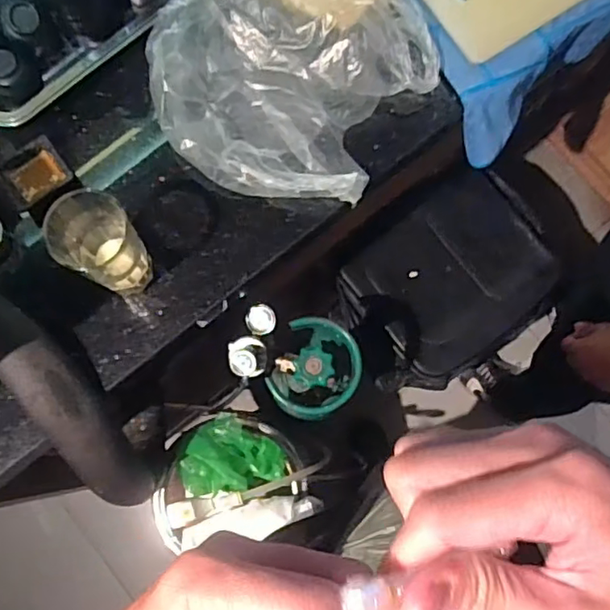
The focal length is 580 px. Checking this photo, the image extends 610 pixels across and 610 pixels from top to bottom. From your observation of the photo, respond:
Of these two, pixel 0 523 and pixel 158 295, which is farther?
pixel 0 523

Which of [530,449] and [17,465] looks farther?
[17,465]

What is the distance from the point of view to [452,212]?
1.084 m

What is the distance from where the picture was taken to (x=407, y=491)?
0.648 ft

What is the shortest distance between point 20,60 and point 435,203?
0.685m

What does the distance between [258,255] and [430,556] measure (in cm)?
55.5

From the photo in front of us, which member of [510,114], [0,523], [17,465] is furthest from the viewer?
[0,523]

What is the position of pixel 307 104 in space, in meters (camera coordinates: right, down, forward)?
(0.002, -0.236, 0.729)

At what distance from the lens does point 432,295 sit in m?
1.069

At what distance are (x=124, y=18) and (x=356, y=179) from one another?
0.354 meters

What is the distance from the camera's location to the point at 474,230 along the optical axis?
108.6 centimetres

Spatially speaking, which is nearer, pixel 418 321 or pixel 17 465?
pixel 17 465

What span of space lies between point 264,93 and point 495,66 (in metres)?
0.280

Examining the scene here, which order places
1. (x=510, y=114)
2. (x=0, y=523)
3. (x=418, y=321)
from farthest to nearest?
(x=0, y=523) > (x=418, y=321) > (x=510, y=114)

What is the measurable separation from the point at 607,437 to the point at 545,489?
1437 millimetres

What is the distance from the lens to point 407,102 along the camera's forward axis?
0.729m

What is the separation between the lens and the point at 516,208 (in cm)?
109.0

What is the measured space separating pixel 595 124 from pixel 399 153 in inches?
37.43

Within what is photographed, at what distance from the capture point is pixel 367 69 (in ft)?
2.347

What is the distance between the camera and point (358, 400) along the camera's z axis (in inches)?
50.12

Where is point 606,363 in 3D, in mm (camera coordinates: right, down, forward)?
(377, 75, 734)

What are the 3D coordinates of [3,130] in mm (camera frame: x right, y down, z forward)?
(-357, -203, 710)

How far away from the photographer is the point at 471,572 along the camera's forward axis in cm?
18.3
